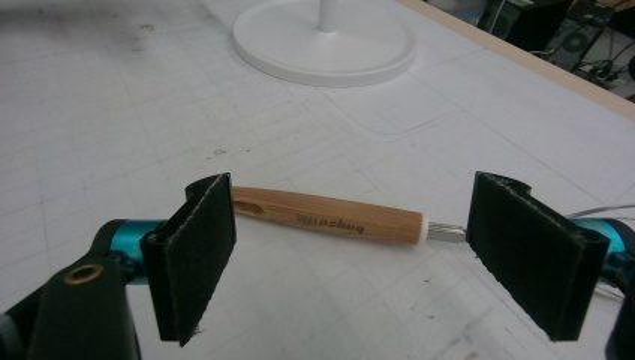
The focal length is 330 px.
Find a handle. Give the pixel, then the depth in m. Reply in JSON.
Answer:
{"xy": [325, 215], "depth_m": 0.184}

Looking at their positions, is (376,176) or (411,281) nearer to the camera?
(411,281)

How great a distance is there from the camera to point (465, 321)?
0.159 metres

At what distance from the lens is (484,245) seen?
95 millimetres

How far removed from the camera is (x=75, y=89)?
0.280 m

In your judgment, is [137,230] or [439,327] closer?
[137,230]

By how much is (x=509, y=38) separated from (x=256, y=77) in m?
1.463

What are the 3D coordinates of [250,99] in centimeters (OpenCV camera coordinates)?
(-5.7, -6.9, 28.2)

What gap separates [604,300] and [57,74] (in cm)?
43.8

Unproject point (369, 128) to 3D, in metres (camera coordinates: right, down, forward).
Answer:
(0.042, -0.041, 0.263)

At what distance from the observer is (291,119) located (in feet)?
0.873

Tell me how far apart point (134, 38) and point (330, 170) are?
28.2cm

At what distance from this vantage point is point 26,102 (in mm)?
264

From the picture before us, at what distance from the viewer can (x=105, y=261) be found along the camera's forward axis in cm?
6.3

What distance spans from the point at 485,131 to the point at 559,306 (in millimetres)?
229

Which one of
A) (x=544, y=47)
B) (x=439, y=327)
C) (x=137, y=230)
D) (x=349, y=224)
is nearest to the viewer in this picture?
(x=137, y=230)

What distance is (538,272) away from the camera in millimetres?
74

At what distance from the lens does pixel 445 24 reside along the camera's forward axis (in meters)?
0.425
